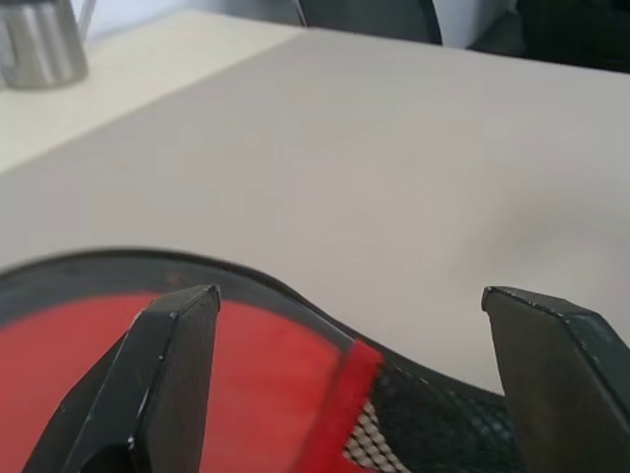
What's the depth of point (x=537, y=427) in this frame in m? Tell me briefly.

The depth of point (x=537, y=427) is 0.080 m.

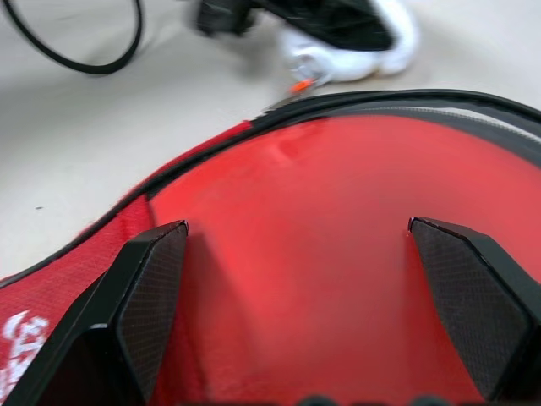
What's the depth of point (x=139, y=364) in this frame in m? Tell me briefly.

The depth of point (x=139, y=364) is 0.066 m.

